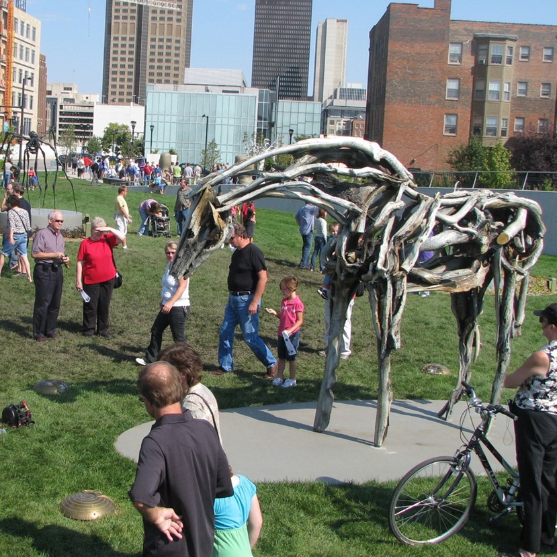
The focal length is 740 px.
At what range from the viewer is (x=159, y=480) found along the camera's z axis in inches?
133

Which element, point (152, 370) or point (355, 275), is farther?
point (355, 275)

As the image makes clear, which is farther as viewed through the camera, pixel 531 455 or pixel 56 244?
pixel 56 244

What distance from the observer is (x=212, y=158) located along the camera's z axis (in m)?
69.8

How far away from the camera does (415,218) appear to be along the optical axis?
23.6 feet

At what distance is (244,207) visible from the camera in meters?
17.8

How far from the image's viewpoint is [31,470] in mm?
6422

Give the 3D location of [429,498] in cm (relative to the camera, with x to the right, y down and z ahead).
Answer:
(114, 166, 563)

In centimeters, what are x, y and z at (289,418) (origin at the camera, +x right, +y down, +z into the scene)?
(12, 158, 833)

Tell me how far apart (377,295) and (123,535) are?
321 centimetres

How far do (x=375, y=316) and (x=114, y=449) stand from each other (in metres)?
2.79

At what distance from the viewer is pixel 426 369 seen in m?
10.9

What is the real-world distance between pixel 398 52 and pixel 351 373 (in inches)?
1913

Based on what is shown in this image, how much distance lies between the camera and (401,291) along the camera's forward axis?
7117mm

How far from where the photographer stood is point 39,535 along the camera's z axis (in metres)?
5.34

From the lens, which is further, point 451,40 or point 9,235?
point 451,40

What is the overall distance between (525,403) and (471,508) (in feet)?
3.12

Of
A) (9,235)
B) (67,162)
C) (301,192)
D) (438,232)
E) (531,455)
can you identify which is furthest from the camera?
(67,162)

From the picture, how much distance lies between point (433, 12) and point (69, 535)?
55.2 meters

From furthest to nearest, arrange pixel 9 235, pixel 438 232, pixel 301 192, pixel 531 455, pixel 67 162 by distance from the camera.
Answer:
pixel 67 162
pixel 9 235
pixel 438 232
pixel 301 192
pixel 531 455

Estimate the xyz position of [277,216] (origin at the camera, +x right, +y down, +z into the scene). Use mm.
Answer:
(-55, -2529, 30266)

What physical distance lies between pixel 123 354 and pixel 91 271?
1.47 metres

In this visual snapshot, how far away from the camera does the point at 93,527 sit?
5503 mm
